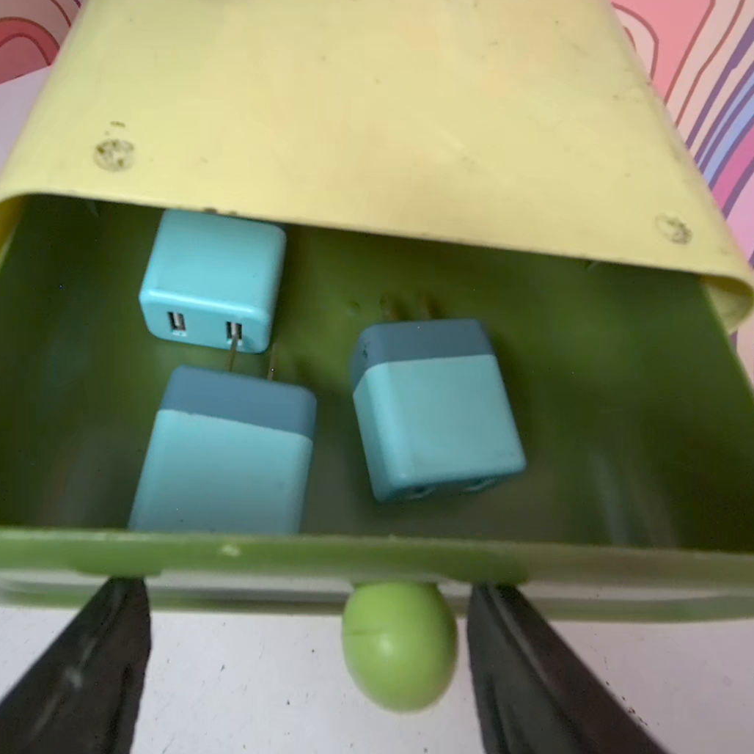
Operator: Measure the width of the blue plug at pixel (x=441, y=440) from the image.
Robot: 40 millimetres.
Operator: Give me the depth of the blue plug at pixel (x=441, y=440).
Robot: 125 millimetres.
